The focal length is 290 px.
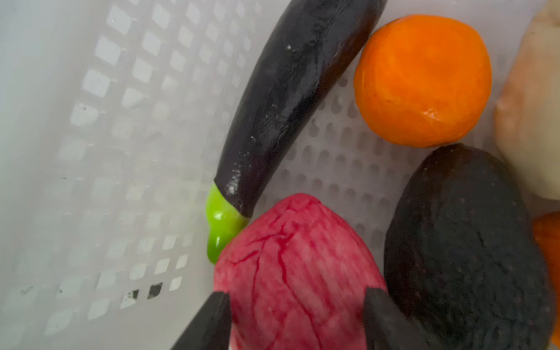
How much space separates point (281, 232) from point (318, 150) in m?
0.077

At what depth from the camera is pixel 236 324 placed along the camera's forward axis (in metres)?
0.098

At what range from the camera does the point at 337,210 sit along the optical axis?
0.551 feet

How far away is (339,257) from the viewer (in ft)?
0.327

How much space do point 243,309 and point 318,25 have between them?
0.116 m

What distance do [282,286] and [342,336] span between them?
0.074 feet

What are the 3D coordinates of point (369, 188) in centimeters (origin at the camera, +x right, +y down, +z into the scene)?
(5.2, 0.6, 16.5)

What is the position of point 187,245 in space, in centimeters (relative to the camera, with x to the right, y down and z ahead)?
(-5.3, 3.7, 17.5)

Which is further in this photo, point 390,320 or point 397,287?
point 397,287

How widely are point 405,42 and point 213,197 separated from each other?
11.6cm

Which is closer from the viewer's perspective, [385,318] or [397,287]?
[385,318]

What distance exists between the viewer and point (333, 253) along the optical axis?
10.0cm

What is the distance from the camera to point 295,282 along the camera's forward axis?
0.312 ft

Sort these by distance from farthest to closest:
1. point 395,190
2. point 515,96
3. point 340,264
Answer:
point 395,190 → point 515,96 → point 340,264

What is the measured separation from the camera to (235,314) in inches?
3.84

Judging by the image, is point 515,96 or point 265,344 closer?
point 265,344

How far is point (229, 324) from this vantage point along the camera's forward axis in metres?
0.101

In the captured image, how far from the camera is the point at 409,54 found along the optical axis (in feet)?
0.403

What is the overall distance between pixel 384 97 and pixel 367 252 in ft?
0.216

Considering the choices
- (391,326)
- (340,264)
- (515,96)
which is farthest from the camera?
(515,96)

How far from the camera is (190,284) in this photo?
177 millimetres

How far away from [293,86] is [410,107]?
55 millimetres

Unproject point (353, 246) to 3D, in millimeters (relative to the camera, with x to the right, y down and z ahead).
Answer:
(26, 23, 104)
